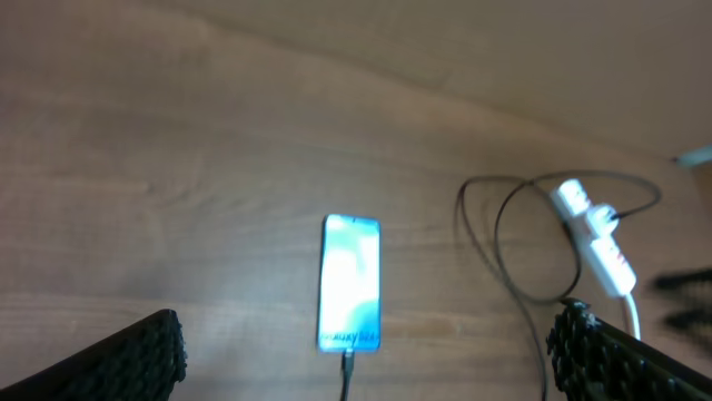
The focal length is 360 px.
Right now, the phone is 13.6 in from the gripper tips.
